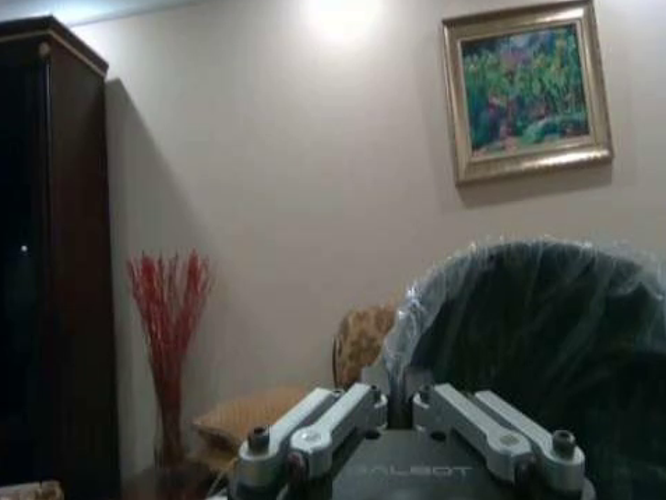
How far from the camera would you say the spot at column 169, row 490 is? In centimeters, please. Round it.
The range from the camera to the spot at column 169, row 490 is 185cm.

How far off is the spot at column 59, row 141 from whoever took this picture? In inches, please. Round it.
The spot at column 59, row 141 appears at a camera distance of 85in.

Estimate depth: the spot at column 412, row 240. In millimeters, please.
In camera coordinates, the spot at column 412, row 240 has a depth of 2305mm.

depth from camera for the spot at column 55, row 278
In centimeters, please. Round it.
The depth of the spot at column 55, row 278 is 207cm.

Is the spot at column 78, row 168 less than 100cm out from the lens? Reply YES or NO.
NO

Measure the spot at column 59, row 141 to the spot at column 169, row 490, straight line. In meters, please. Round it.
From the spot at column 59, row 141 to the spot at column 169, row 490 it is 1.28m.

